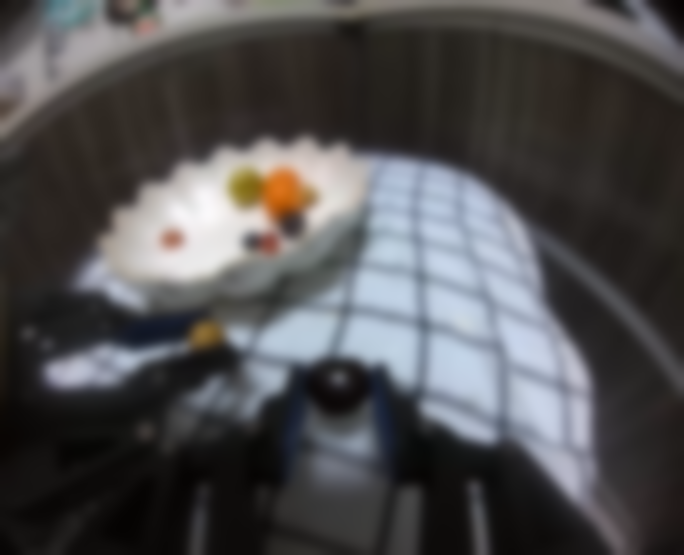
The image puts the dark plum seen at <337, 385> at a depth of 10.3cm.
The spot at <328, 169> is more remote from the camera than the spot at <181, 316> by 18.7cm.
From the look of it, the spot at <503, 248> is 25.8cm from the camera.
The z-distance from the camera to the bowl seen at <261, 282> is 18.8cm.
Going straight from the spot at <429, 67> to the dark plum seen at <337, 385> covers 56.6cm.
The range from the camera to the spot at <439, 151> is 50.4cm.
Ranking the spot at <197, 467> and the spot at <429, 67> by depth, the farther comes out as the spot at <429, 67>.
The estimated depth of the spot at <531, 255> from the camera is 25.0cm.
